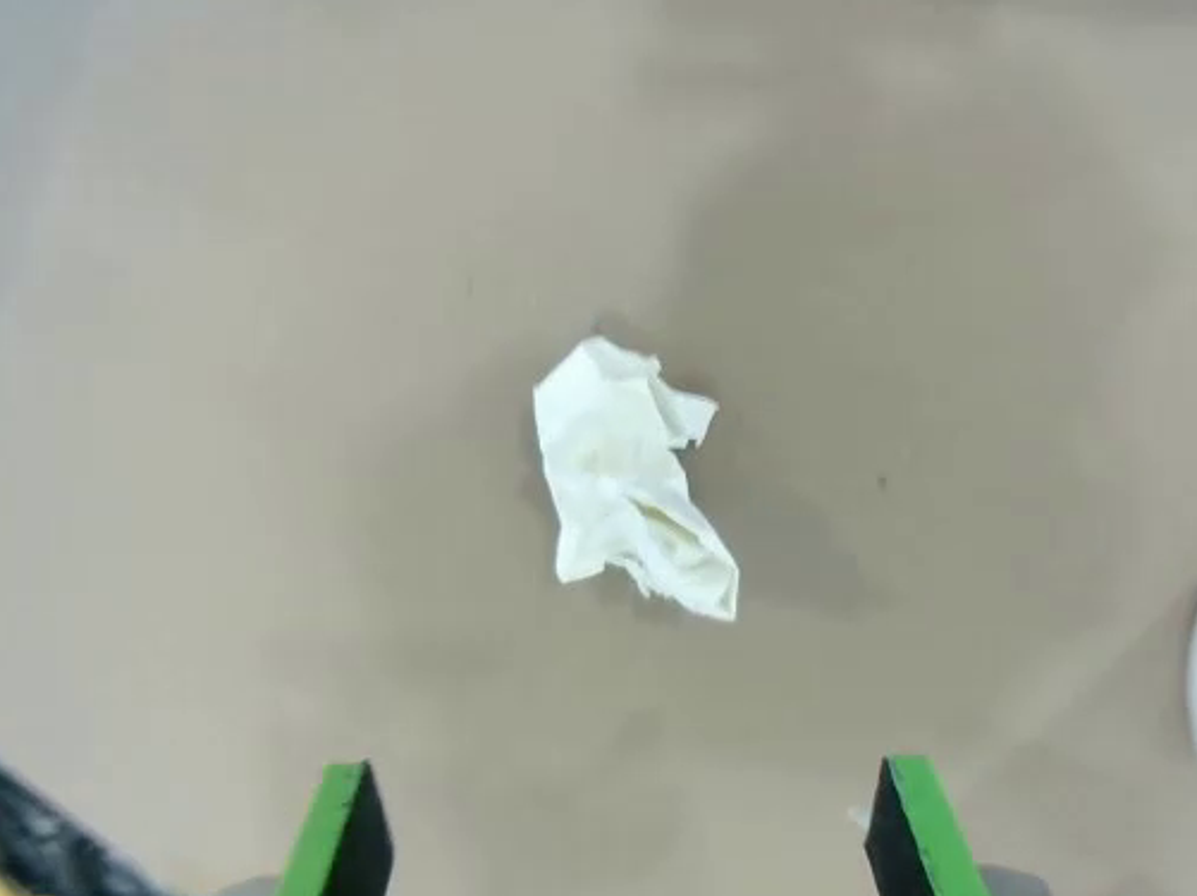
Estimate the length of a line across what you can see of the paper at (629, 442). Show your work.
Real span ≈ 6.8 cm
Endpoints: (617, 346), (649, 593)
Apparent span = √((649 − 617)² + (593 − 346)²) = 249 px
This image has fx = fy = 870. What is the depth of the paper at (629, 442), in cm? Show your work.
Depth = focal length × real span / apparent span = 870 × 6.8 / 249 = 23.8 cm
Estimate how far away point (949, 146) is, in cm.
19.3
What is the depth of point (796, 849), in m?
0.31
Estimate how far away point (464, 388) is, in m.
0.24
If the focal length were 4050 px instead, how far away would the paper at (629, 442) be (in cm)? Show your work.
Depth = focal length × real span / apparent span = 4050 × 6.8 / 249 = 110.6 cm
